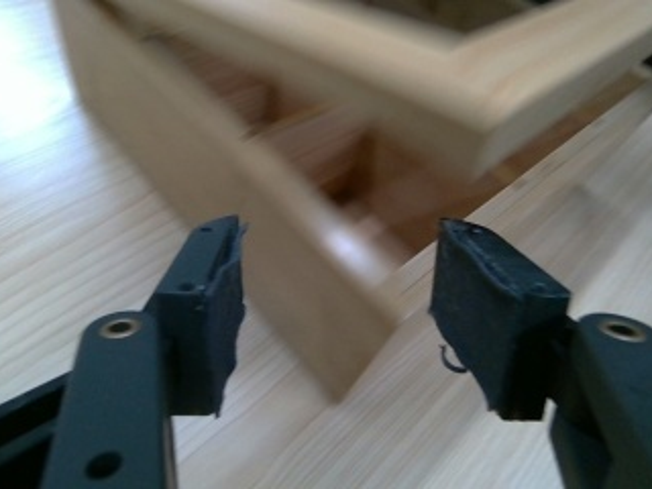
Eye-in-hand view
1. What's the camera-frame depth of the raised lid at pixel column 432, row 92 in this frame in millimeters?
98 millimetres
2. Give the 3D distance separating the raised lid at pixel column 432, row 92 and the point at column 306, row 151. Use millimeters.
115 millimetres
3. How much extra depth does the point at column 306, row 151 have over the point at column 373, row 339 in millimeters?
70 millimetres
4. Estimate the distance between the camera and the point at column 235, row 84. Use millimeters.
237 millimetres
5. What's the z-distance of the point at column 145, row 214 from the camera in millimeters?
212 millimetres
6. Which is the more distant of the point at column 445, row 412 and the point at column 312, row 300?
the point at column 445, row 412
